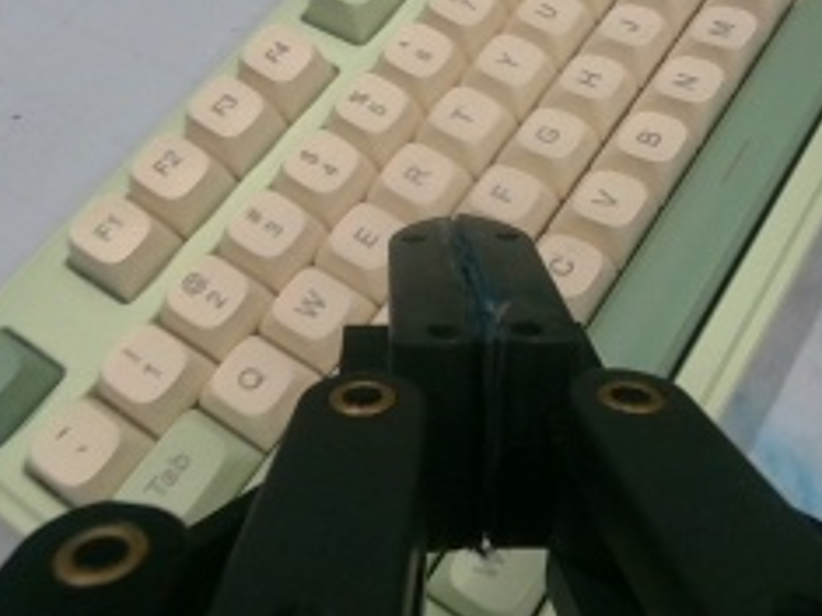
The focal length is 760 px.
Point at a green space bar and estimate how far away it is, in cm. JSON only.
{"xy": [662, 295], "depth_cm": 14.7}
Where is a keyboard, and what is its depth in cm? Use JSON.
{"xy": [606, 78], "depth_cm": 17.1}
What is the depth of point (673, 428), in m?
0.074
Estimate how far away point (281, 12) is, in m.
0.195
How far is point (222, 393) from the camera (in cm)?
14.4
